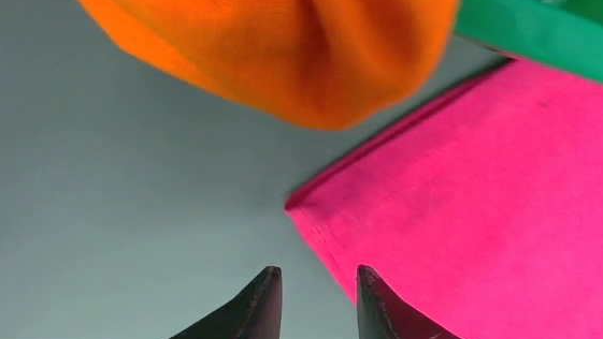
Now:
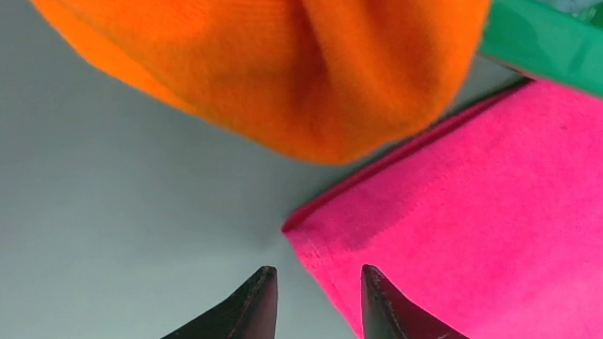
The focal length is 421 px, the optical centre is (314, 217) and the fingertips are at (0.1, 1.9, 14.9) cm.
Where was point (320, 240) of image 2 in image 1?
[321, 216]
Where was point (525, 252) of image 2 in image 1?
[511, 223]
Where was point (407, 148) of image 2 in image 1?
[399, 128]
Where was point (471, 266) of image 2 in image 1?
[461, 238]
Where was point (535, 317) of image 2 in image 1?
[524, 285]
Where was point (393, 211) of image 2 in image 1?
[388, 188]
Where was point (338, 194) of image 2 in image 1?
[336, 173]
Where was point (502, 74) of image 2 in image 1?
[484, 55]
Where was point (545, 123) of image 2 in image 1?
[526, 101]
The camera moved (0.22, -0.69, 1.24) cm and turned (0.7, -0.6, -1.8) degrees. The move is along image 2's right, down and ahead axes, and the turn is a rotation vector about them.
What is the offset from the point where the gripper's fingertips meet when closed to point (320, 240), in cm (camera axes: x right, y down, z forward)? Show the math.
In image 1: (321, 216)
Lens distortion: small
With the camera's turn undone = (321, 216) rotated by (-0.7, 0.6, 1.8) degrees = (325, 221)
Shift in y = 221 − 240 = -19 px
Pixels from centre = 221 − 217 = 4 px
Depth = (focal length × move down − pixels from centre × move ahead) ÷ shift = (421 × (-0.69) − 4 × 1.24) ÷ (-19) = (-290.49 − 4.96) ÷ (-19) = -295.45 ÷ (-19) = 15.5 cm
Right of the camera = (x − centre x) × depth ÷ focal length = (320 − 314) × 15.5 ÷ 421 = 0.2 cm
Down from the camera = (y − centre y) × depth ÷ focal length = (240 − 217) × 15.5 ÷ 421 = 0.8 cm
From the fingertips = (right, down, depth) − fingertips = (0.2, 0.8, 15.5) − (0.1, 1.9, 14.9) = (0.1, -1.1, 0.6) cm
Between the fingers? maybe
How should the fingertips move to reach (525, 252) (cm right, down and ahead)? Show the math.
In image 1: (511, 223)
Lens distortion: small
With the camera's turn undone = (511, 223) rotated by (-0.7, 0.6, 1.8) degrees = (516, 234)
Shift in y = 234 − 252 = -18 px
Pixels from centre = 234 − 217 = 17 px
Depth = (focal length × move down − pixels from centre × move ahead) ÷ shift = (421 × (-0.69) − 17 × 1.24) ÷ (-18) = (-290.49 − 21.08) ÷ (-18) = -311.57 ÷ (-18) = 17.3 cm
Right of the camera = (x − centre x) × depth ÷ focal length = (525 − 314) × 17.3 ÷ 421 = 8.7 cm
Down from the camera = (y − centre y) × depth ÷ focal length = (252 − 217) × 17.3 ÷ 421 = 1.4 cm
From the fingertips = (right, down, depth) − fingertips = (8.7, 1.4, 17.3) − (0.1, 1.9, 14.9) = (8.6, -0.5, 2.4) cm
Between the fingers? no
